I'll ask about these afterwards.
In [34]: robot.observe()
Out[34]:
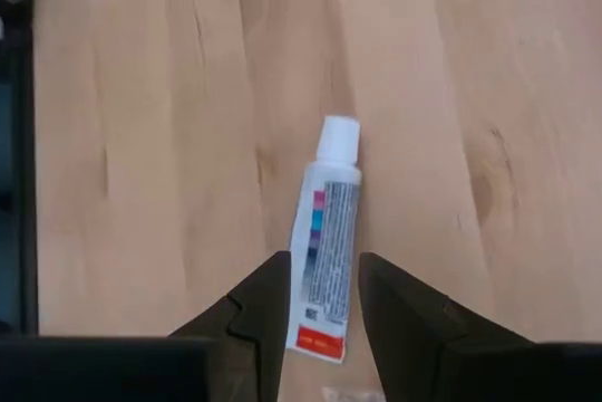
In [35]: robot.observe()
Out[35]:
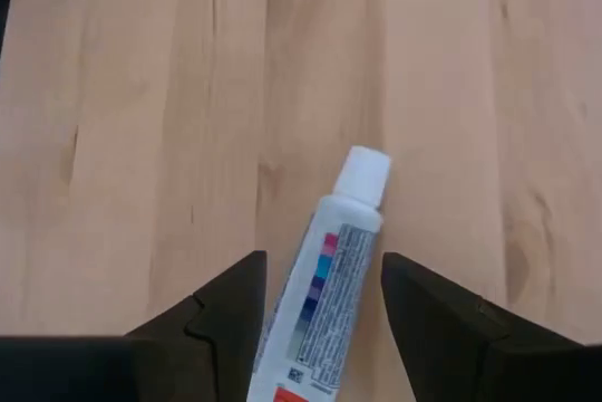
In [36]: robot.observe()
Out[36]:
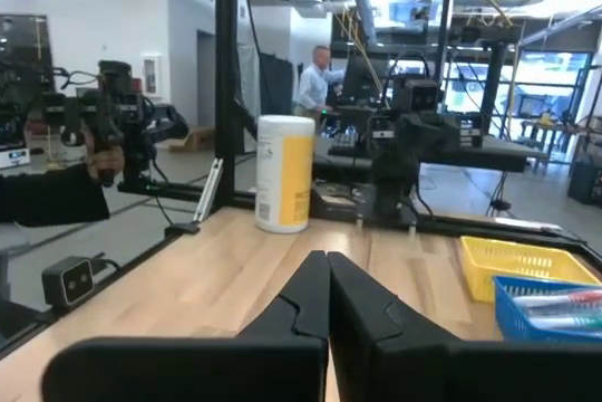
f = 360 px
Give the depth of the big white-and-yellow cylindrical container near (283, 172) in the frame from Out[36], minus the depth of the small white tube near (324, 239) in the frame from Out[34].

20.1 inches.

